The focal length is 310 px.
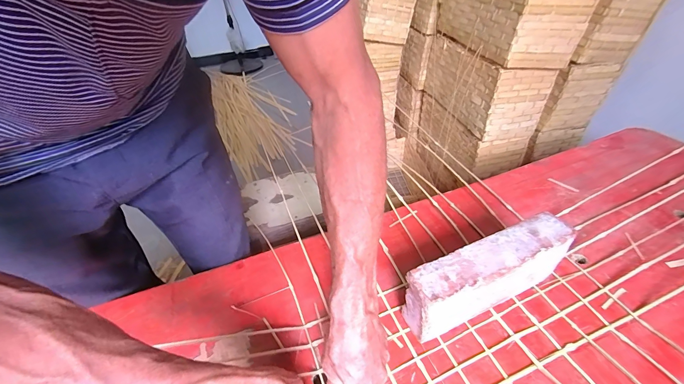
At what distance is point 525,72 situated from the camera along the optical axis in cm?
81.6

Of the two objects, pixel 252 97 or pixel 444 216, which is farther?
pixel 252 97

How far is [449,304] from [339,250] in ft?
0.496

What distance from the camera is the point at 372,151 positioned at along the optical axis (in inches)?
11.10

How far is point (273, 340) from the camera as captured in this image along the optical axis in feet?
1.401

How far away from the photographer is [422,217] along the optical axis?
58.1cm

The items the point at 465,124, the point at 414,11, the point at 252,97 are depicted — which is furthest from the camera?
the point at 252,97

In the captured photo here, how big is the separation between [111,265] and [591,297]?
711mm

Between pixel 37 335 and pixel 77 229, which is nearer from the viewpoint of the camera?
pixel 37 335

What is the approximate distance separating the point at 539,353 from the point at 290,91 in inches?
88.79

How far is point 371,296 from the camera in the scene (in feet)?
1.085

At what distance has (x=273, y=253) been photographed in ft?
1.747

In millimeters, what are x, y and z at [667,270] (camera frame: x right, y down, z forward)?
(491, 119, 461)

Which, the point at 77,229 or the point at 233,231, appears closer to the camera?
the point at 77,229

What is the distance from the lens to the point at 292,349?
41.1 centimetres

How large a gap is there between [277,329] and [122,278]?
276 mm

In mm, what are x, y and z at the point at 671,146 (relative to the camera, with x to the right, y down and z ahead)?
(691, -95, 640)

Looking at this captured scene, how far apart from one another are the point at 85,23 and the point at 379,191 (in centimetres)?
24.0

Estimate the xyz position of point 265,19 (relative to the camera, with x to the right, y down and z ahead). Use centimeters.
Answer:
(-5.4, -12.1, 21.3)

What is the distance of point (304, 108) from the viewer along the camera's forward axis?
6.775 ft

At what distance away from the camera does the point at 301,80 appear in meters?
0.257

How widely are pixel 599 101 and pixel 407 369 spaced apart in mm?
1033

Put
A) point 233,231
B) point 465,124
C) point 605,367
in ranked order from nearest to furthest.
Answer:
point 605,367, point 233,231, point 465,124
